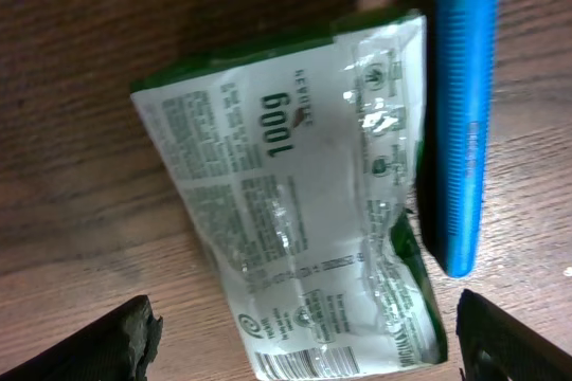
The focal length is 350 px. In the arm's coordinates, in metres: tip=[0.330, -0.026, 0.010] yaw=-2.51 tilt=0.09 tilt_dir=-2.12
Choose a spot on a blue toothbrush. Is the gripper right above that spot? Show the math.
Blue toothbrush: pixel (466, 16)
Going straight down, the gripper lands at: (291, 315)
Offset right in the picture ≈ 0.034 m
Offset up in the picture ≈ 0.074 m
Picture right, in the arm's axes = (cos(yaw), sin(yaw)) = (cos(-2.51), sin(-2.51)) = (-0.807, -0.590)
Picture up, in the arm's axes = (-sin(yaw), cos(yaw)) = (0.590, -0.807)
Move = offset right * picture right + offset up * picture up = 0.034 * (-0.807, -0.590) + 0.074 * (0.590, -0.807) = (0.016, -0.080) m
Goal = tip + move = (0.330, -0.026) + (0.016, -0.080) = (0.346, -0.106) m
Length of the move = sqrt(0.016^2 + (-0.080)^2) = 0.082 m
Lined up (within 0.02 m)? 0.082 >= 0.02, so no
